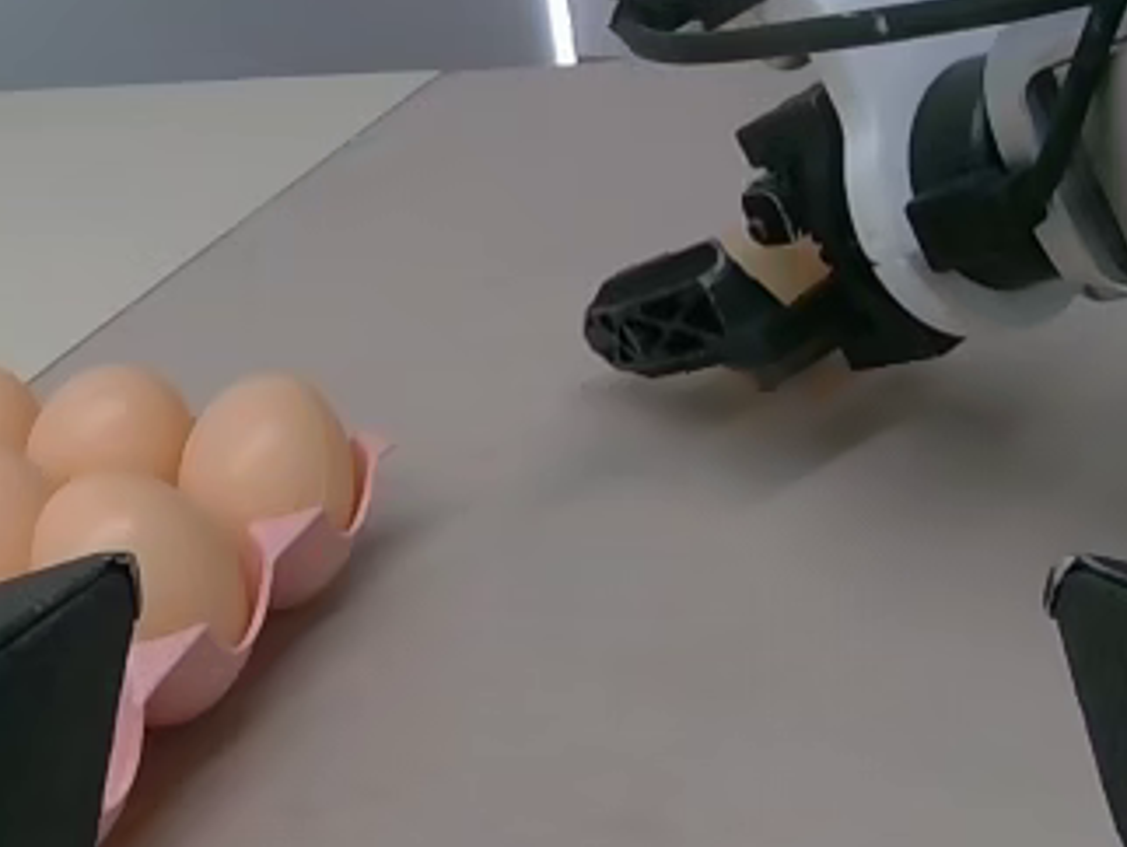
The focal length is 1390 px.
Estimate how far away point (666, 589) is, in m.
0.299
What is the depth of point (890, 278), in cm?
28.3
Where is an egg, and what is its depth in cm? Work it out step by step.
Position in the image: (99, 512)
Opposite edges: (58, 495), (244, 625)
Span in pixels = √((244 − 58)² + (625 − 495)²) = 227 px
True span ≈ 4.4 cm
Distance = focal length × true span / span in pixels = 1390 × 4.4 / 227 = 26.9 cm
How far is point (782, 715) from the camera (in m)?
0.259
